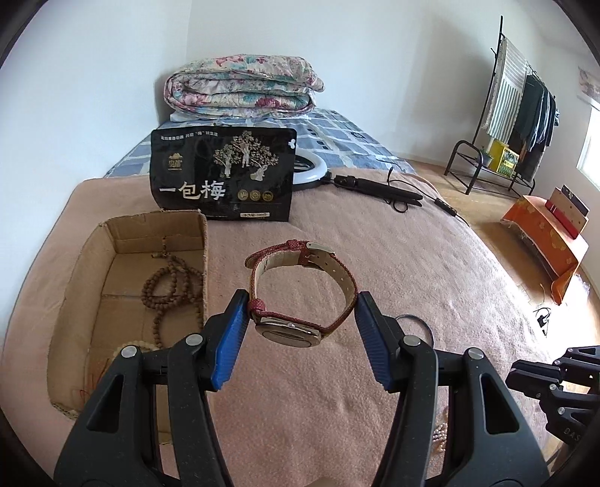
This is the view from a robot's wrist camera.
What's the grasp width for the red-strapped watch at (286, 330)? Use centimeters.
About 5.6 centimeters.

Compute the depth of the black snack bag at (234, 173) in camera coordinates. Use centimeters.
About 33.6 centimeters.

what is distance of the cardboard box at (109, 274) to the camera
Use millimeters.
About 238 millimeters.

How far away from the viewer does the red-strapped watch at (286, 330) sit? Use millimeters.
About 104 millimeters.

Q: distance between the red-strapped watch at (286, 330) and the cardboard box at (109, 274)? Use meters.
About 0.294 meters.

